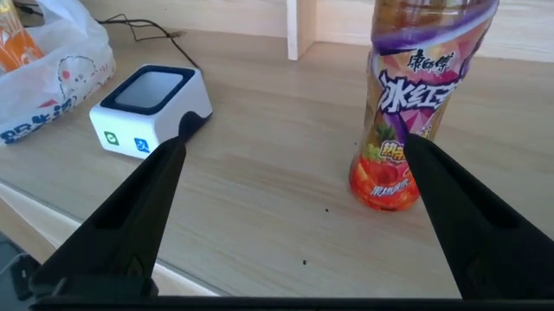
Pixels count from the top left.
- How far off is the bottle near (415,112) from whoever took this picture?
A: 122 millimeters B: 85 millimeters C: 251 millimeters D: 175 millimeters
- D
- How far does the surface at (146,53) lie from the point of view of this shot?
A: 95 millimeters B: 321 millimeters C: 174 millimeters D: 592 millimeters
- D
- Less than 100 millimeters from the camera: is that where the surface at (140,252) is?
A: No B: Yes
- B
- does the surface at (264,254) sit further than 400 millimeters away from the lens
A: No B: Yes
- A
